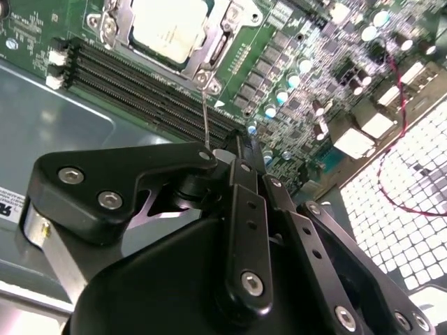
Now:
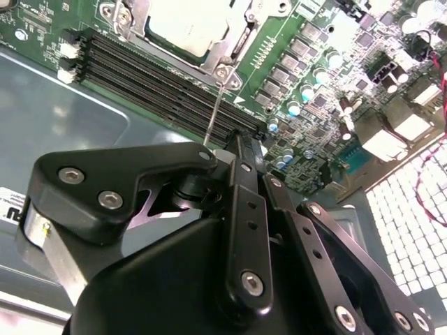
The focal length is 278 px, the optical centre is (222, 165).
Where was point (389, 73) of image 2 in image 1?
[354, 76]
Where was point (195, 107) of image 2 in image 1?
[178, 111]
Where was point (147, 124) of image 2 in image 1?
[132, 128]
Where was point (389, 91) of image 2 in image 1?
[355, 92]
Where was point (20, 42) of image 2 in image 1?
[10, 51]
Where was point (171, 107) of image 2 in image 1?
[155, 111]
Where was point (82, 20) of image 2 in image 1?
[70, 30]
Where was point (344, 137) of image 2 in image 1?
[318, 138]
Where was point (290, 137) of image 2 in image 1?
[268, 139]
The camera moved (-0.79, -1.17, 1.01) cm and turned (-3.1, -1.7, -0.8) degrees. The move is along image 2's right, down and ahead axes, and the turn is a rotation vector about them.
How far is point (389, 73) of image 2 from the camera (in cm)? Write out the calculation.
Match in image 1: (354, 76)
Lens distortion: small
With the camera's turn undone = (354, 76) rotated by (3.1, 1.7, 0.8) degrees = (368, 60)
Parallax in x = 368 − 389 = -21 px
Pixels from centre = 368 − 222 = 146 px
Depth = (focal length × move right − pixels from centre × move ahead) ÷ parallax = (278 × (-0.79) − 146 × 1.01) ÷ (-21) = (-219.62 − 147.46) ÷ (-21) = -367.08 ÷ (-21) = 17.5 cm
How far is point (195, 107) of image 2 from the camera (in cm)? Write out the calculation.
Match in image 1: (178, 111)
Lens distortion: small
With the camera's turn undone = (178, 111) rotated by (3.1, 1.7, 0.8) degrees = (187, 95)
Parallax in y = 95 − 107 = -12 px
Pixels from centre = 95 − 165 = -70 px
Depth = (focal length × move down − pixels from centre × move ahead) ÷ parallax = (278 × (-1.17) − (-70) × 1.01) ÷ (-12) = (-325.26 − (-70.7)) ÷ (-12) = -254.56 ÷ (-12) = 21.2 cm
